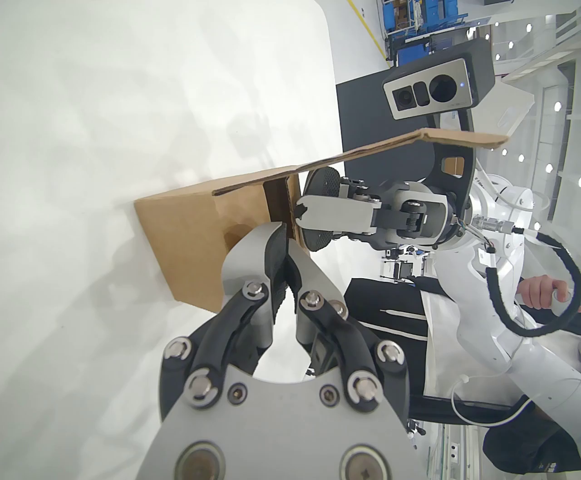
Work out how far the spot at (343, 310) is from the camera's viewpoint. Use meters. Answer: about 0.088 metres
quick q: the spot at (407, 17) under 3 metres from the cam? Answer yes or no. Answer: no
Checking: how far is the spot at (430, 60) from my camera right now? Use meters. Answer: about 0.133 metres
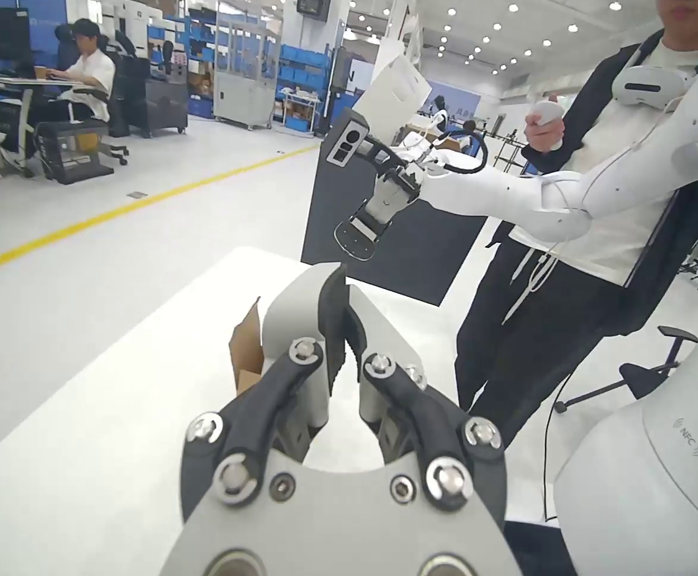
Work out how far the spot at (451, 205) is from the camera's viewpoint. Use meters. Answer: about 0.527 metres
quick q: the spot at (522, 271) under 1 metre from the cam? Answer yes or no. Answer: yes
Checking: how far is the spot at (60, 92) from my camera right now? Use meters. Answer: about 2.118 metres
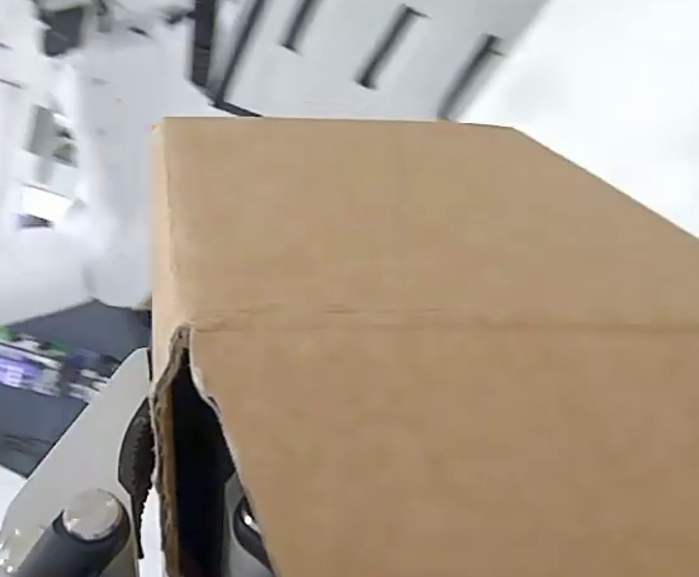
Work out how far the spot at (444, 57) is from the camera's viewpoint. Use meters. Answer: about 0.983 metres
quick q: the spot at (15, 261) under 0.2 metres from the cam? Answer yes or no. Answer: no
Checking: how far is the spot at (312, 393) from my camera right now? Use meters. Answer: about 0.085 metres
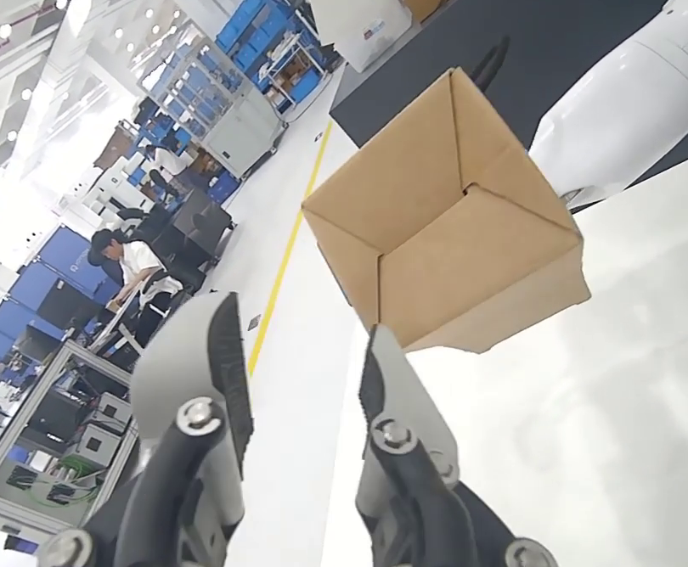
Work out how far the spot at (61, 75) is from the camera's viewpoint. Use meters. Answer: about 6.604 metres
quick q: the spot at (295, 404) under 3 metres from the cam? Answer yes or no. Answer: yes
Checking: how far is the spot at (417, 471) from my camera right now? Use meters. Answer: about 0.079 metres
